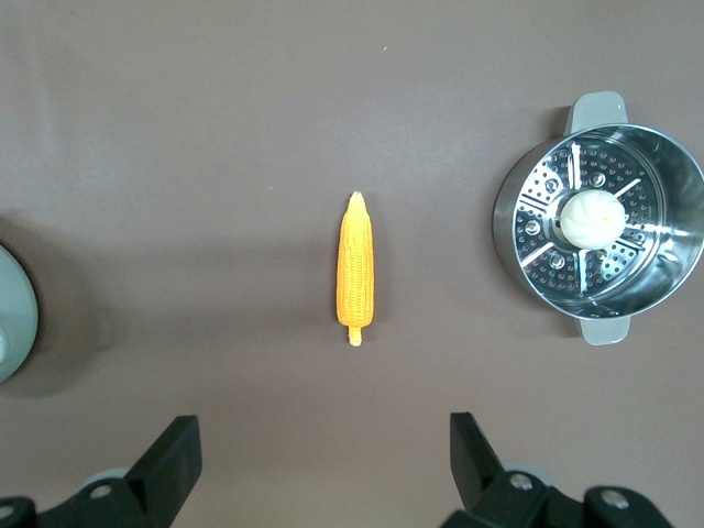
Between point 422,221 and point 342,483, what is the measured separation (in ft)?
1.35

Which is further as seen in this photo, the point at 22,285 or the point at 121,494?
the point at 22,285

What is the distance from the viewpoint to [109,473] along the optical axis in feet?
2.14

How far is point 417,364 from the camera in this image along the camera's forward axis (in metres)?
0.61

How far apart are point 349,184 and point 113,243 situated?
0.34 metres

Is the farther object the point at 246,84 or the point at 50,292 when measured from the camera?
the point at 50,292

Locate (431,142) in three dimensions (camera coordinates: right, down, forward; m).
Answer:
(0.101, -0.161, 0.556)

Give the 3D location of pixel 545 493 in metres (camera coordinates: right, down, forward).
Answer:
(0.045, 0.054, 0.100)

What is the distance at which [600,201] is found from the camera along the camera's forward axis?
1.705 ft

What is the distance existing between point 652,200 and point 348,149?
1.315 feet

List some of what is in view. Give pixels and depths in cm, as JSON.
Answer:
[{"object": "corn", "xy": [355, 272], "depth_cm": 54.5}]

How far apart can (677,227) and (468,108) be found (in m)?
0.30

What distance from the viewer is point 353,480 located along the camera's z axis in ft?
2.10

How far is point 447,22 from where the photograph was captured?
52.9cm

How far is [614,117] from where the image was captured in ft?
1.58

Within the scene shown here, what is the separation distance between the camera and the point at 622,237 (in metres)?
0.56

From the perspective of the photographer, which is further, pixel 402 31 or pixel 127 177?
pixel 127 177

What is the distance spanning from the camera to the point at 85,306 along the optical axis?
60.1cm
